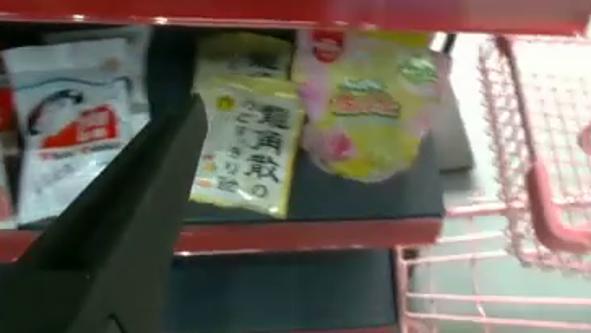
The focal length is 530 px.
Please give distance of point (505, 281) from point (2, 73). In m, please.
about 1.024 m
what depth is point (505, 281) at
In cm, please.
about 116.3 cm
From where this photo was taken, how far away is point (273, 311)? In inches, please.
about 40.3 in
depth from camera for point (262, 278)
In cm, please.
about 104.3 cm
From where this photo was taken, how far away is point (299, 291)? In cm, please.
about 103.5 cm
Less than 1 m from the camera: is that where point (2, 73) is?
yes
